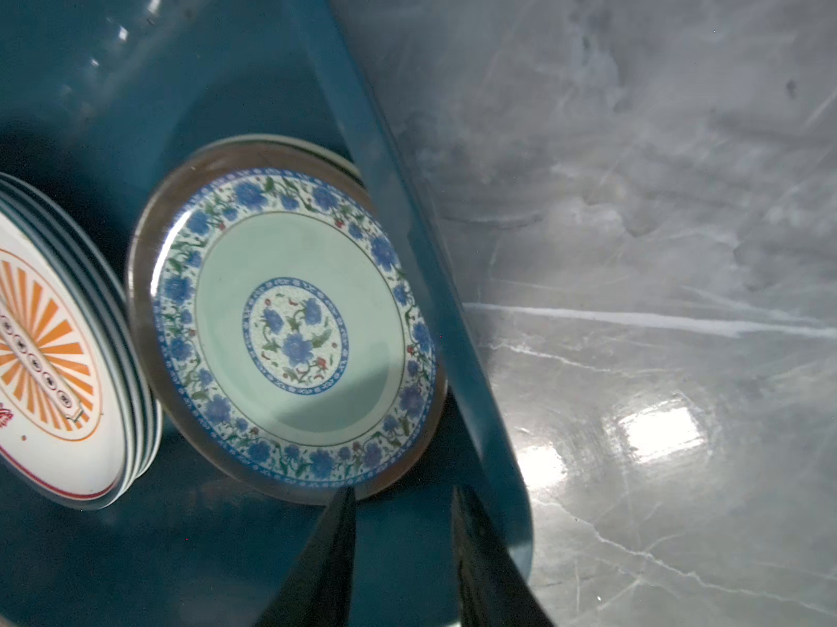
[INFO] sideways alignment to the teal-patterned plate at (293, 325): left: 0.048 m
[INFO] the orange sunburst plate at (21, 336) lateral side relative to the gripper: left
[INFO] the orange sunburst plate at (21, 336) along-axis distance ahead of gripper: 0.112 m
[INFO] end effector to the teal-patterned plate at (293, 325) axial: 0.078 m
